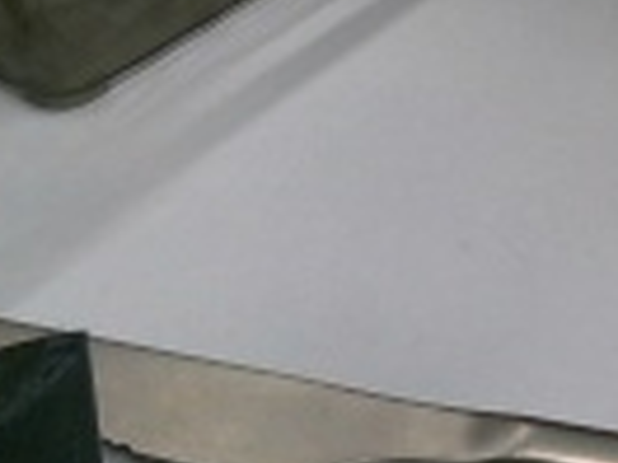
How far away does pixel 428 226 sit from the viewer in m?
0.208

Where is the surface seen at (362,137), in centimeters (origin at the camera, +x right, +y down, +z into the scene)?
(1.3, -2.0, 22.9)

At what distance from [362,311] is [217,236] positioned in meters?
0.034

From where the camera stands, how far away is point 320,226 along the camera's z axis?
20.8 centimetres

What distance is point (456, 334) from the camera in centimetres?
18.7

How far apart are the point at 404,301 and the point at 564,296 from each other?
31mm

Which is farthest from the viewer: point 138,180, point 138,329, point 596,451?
point 138,180

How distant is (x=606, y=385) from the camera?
17.7 centimetres

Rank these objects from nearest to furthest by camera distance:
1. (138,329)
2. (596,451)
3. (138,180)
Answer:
(596,451), (138,329), (138,180)

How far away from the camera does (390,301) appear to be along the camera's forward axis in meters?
0.193

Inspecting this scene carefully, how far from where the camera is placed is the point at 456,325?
0.188m

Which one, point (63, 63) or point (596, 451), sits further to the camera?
point (63, 63)

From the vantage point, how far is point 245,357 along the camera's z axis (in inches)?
7.22

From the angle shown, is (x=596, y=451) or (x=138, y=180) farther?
(x=138, y=180)

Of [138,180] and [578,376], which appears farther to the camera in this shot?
[138,180]

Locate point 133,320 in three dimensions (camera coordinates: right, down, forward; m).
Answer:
(-0.031, 0.016, 0.190)

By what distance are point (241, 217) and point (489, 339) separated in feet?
0.186

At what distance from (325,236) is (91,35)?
0.068 metres

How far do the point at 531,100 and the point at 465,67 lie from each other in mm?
19

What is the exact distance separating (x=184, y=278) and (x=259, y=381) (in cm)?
3.0

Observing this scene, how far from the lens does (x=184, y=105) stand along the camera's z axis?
0.236 m

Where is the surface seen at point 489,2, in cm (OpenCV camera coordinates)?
(4.8, -6.1, 27.1)

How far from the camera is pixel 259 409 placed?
0.173 meters
